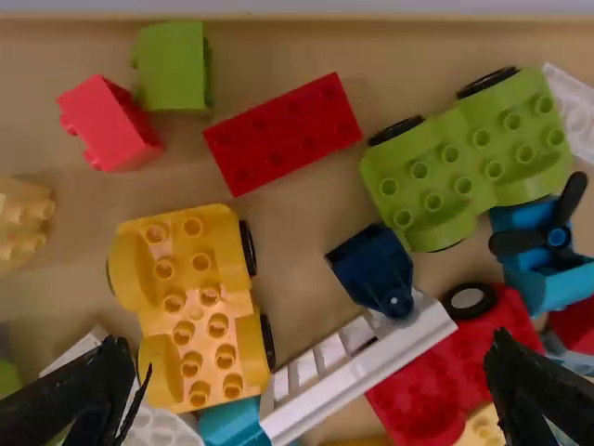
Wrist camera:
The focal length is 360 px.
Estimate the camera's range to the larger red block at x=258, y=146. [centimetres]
Estimated at 16.3 centimetres.
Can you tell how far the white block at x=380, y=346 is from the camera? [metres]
It's 0.165 metres away.
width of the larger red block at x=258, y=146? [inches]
Just about 1.2 inches.
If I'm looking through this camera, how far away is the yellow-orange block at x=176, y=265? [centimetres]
Estimated at 16.5 centimetres.
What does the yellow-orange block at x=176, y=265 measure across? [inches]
roughly 2.1 inches
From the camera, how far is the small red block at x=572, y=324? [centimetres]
Looks like 20.0 centimetres.
